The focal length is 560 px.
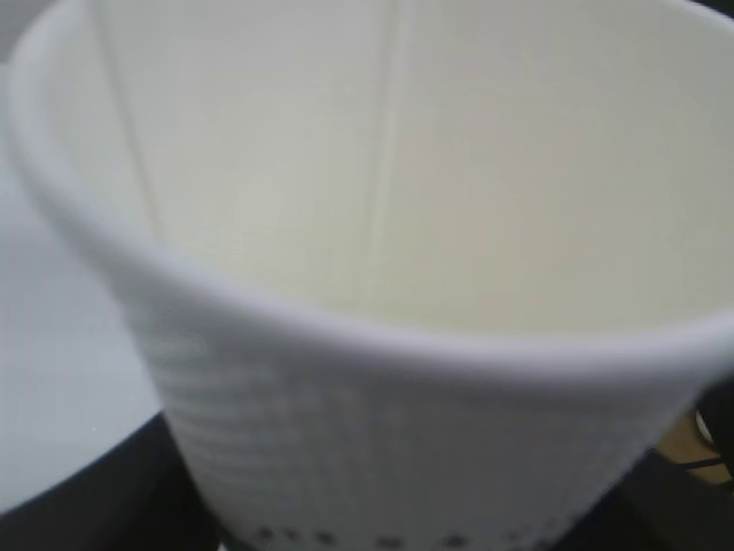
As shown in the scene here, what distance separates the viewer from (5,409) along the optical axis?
208mm

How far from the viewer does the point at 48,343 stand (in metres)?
0.23

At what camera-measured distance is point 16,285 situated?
0.851 feet

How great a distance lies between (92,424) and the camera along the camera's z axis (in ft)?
0.68

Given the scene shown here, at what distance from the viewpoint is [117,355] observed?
0.769ft

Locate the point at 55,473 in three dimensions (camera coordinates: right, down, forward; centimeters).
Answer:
(-10.4, 7.3, 19.1)

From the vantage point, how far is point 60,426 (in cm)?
20.5

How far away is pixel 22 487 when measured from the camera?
0.19m

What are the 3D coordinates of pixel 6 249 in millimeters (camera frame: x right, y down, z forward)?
(-176, -3, 277)

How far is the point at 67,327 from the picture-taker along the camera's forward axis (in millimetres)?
243

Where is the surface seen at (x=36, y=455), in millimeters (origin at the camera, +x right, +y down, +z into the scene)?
(-114, 68, 195)

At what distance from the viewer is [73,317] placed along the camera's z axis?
248mm
